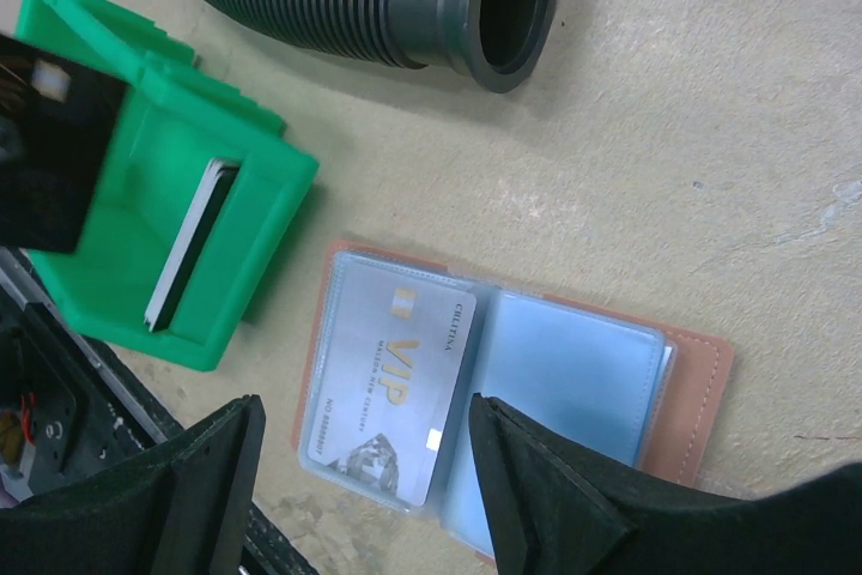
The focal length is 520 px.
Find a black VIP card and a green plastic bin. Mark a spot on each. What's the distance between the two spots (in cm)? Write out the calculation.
Black VIP card: pixel (16, 206), depth ~ 20.1 cm
Green plastic bin: pixel (104, 286), depth ~ 26.8 cm
Offset in the image plane ~ 3.0 cm
Depth offset = 26.8 - 20.1 = 6.7 cm
Distance = sqrt(offset in the image plane**2 + depth offset**2) = sqrt(3.0**2 + 6.7**2) = 7.3 cm
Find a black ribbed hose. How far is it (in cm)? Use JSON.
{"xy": [365, 35], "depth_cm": 18.8}
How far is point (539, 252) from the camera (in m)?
0.192
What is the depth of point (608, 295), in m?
0.178
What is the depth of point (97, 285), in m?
0.267
